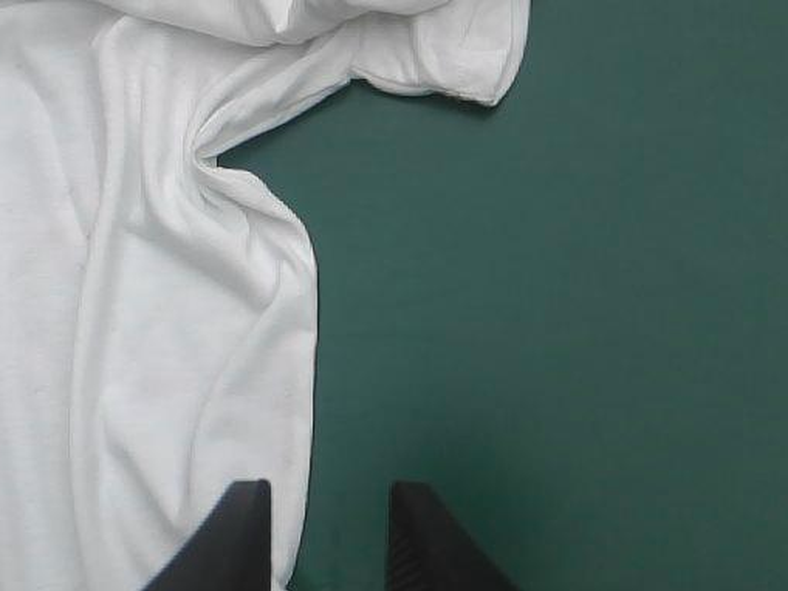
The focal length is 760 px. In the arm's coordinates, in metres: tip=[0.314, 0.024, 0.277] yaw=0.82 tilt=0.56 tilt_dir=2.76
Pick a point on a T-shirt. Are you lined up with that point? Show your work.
T-shirt: at (71, 302)
Spot straight below the gripper: (424, 492)
Error right in the picture ≈ -0.159 m
Error up in the picture ≈ 0.080 m
Picture right, in the arm's axes = (cos(yaw), sin(yaw)) = (cos(0.82), sin(0.82)) = (0.682, 0.731)
Picture up, in the arm's axes = (-sin(yaw), cos(yaw)) = (-0.731, 0.682)
Move = error right * picture right + error up * picture up = -0.159 * (0.682, 0.731) + 0.080 * (-0.731, 0.682) = (-0.167, -0.062) m
New position = tip + move = (0.314, 0.024) + (-0.167, -0.062) = (0.147, -0.038) m
Distance to move = sqrt((-0.167)^2 + (-0.062)^2) = 0.178 m
Lined up (within 0.02 m)? 0.178 >= 0.02, so no
